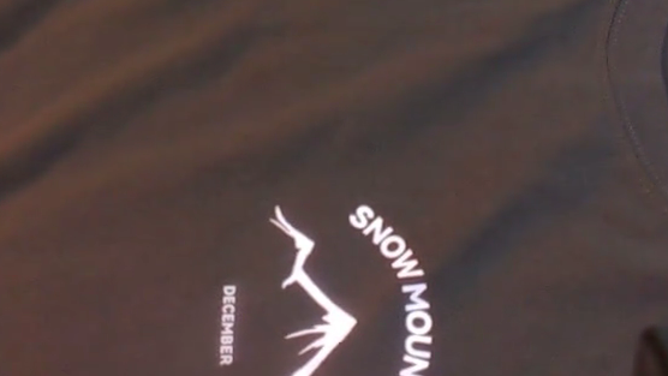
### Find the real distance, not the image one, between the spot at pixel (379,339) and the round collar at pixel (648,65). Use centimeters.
about 15.9 cm

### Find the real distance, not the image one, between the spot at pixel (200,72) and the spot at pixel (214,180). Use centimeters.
about 4.8 cm

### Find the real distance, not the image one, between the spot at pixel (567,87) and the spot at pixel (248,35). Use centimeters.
about 13.1 cm

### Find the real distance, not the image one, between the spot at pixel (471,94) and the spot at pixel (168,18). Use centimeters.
about 12.7 cm

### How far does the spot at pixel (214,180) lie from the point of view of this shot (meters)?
about 0.414 m

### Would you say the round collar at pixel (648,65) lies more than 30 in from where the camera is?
no

